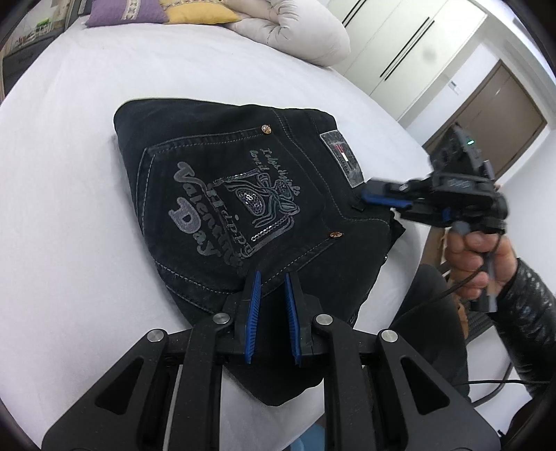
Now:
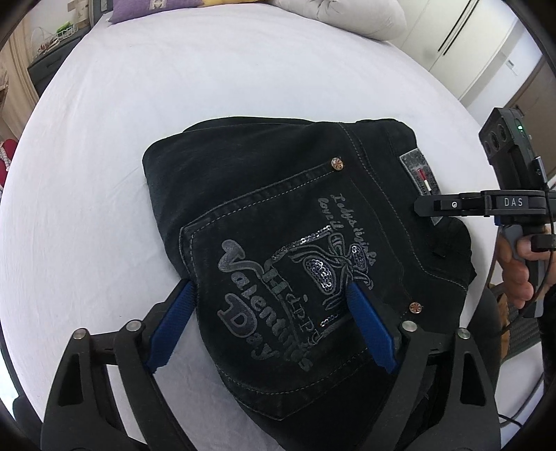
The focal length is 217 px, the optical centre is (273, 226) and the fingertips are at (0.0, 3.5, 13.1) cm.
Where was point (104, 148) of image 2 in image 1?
[76, 114]
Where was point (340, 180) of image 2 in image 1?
[268, 140]
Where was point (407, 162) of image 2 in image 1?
[326, 139]
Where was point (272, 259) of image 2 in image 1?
[213, 183]
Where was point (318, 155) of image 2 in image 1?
[252, 122]
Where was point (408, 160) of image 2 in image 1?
[327, 137]
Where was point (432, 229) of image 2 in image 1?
[350, 189]
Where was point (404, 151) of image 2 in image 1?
[325, 131]
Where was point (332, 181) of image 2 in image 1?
[262, 140]
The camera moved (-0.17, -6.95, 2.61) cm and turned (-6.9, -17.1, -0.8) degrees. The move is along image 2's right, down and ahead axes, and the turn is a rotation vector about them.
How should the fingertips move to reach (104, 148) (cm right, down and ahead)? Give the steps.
Match in image 1: (76, 114)
Lens distortion: too large to triangulate
Depth ≈ 15.3 cm
Right of the camera ≈ -16.6 cm
Down from the camera ≈ -7.7 cm
Offset = (right, down, depth) − fingertips = (-16.6, -7.7, 15.3) − (0.0, 3.5, 13.1) = (-16.6, -11.2, 2.2) cm
Between the fingers? no
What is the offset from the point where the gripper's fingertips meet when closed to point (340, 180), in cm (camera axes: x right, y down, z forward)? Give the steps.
Match in image 1: (268, 140)
Lens distortion: too large to triangulate
Depth ≈ 14.5 cm
Right of the camera ≈ 4.7 cm
Down from the camera ≈ -3.2 cm
Offset = (right, down, depth) − fingertips = (4.7, -3.2, 14.5) − (0.0, 3.5, 13.1) = (4.7, -6.7, 1.4) cm
Between the fingers? no
